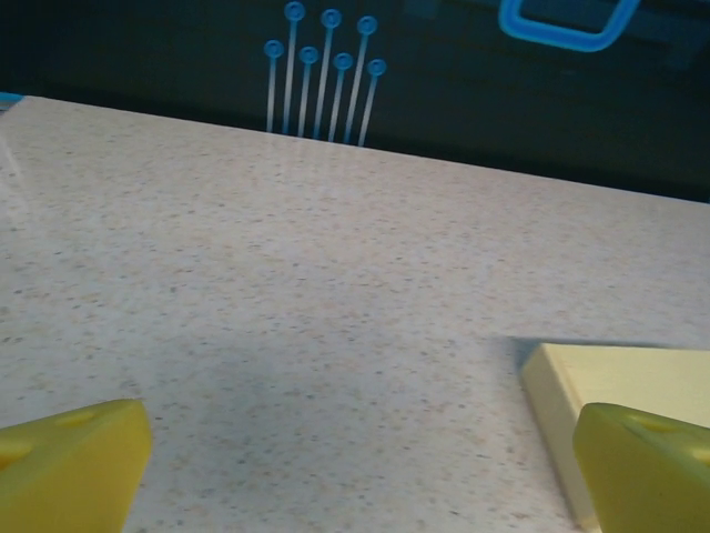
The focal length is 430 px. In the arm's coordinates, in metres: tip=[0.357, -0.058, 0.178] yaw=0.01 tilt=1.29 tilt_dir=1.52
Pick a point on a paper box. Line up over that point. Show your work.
Paper box: at (620, 378)
Going straight down, the gripper lands: below the image
Gap right in the image ≈ 0.201 m
Gap up in the image ≈ 0.113 m
Image right, in the arm's axes = (cos(yaw), sin(yaw)) = (cos(0.01), sin(0.01)) = (1.000, 0.010)
Image up, in the arm's axes = (-sin(yaw), cos(yaw)) = (-0.010, 1.000)
Move = gap right · image right + gap up · image up = 0.201 · (1.000, 0.010) + 0.113 · (-0.010, 1.000) = (0.200, 0.115) m
Goal = tip + move = (0.357, -0.058) + (0.200, 0.115) = (0.557, 0.057) m
Distance to move = √(0.200² + 0.115²) = 0.231 m
Already lined up (within 0.02 m)? 0.231 ≥ 0.02, so no
